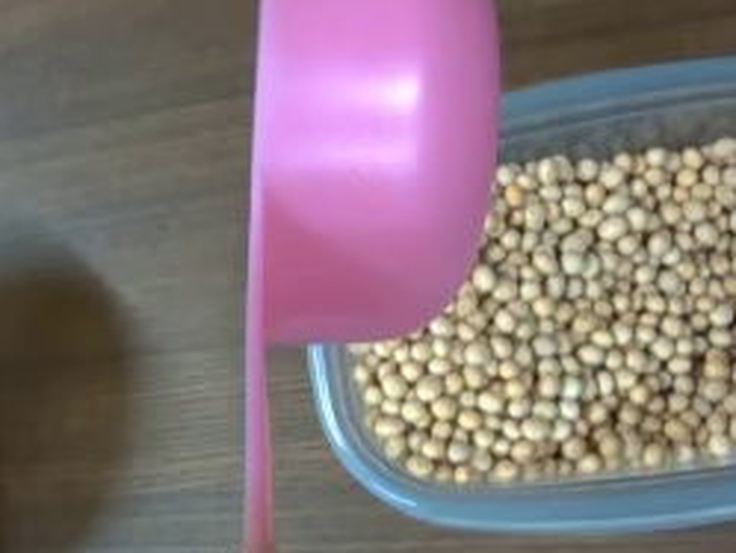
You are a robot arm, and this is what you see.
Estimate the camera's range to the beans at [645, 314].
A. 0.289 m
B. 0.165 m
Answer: A
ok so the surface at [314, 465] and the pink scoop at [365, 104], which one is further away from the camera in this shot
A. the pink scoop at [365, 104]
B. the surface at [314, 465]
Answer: B
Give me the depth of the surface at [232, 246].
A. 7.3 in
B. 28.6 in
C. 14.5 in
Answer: C
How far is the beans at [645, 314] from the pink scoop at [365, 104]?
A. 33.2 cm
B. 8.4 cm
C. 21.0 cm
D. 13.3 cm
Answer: C
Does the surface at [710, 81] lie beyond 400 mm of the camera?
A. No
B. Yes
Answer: A
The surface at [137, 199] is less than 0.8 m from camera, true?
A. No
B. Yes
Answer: B
